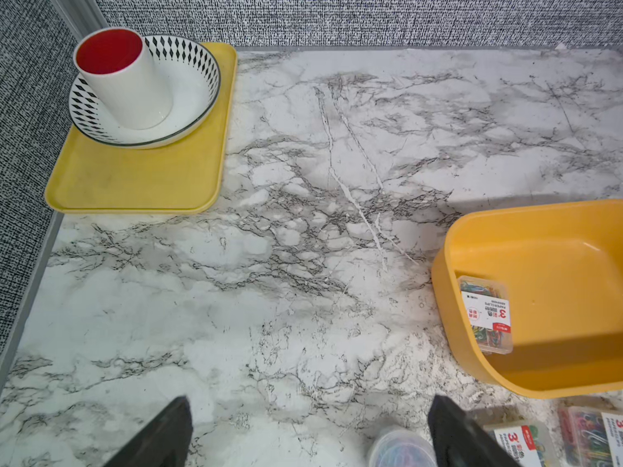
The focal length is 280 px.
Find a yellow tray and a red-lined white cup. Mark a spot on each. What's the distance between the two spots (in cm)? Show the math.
Yellow tray: pixel (102, 179), depth ≈ 36.1 cm
Red-lined white cup: pixel (114, 62), depth ≈ 34.4 cm
Offset across the image ≈ 13.5 cm
Depth offset = 36.1 - 34.4 = 1.7 cm
Total distance = sqrt(offset across the image^2 + depth offset^2) = sqrt(13.5^2 + 1.7^2) = 13.6 cm
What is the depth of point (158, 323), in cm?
30.0
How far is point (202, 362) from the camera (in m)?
0.286
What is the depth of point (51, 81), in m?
0.406
